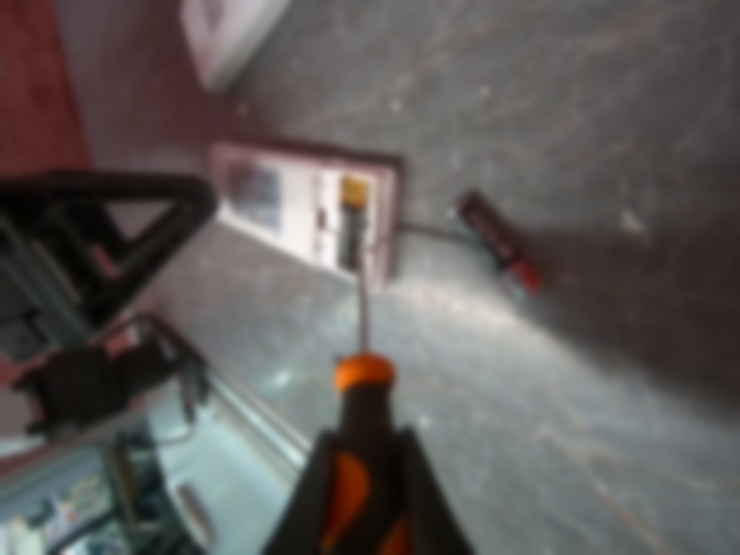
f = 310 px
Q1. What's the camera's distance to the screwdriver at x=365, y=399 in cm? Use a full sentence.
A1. The distance from the camera to the screwdriver at x=365, y=399 comes out to 8.9 cm.

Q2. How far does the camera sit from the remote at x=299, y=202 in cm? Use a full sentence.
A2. Relative to the camera, the remote at x=299, y=202 sits at a depth of 16.7 cm.

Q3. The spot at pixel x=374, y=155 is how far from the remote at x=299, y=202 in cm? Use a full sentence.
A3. The 3D distance between the remote at x=299, y=202 and the spot at pixel x=374, y=155 comes to 4.7 cm.

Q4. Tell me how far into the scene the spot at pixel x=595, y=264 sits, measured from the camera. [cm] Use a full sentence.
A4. The range from the camera to the spot at pixel x=595, y=264 is 10.5 cm.

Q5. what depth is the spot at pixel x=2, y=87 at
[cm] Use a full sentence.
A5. The spot at pixel x=2, y=87 is at a depth of 46.5 cm.

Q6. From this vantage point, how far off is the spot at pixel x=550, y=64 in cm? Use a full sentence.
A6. As far as I can tell, the spot at pixel x=550, y=64 is 9.8 cm from the camera.

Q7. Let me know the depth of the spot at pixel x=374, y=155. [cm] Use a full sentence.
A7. The spot at pixel x=374, y=155 is at a depth of 14.8 cm.

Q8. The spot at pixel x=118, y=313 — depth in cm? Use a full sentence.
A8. The spot at pixel x=118, y=313 sits 14.0 cm from the camera.

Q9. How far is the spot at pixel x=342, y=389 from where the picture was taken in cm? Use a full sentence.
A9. Seen from the camera, the spot at pixel x=342, y=389 lies at a depth of 9.6 cm.

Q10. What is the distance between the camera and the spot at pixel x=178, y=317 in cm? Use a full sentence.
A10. The depth of the spot at pixel x=178, y=317 is 41.1 cm.

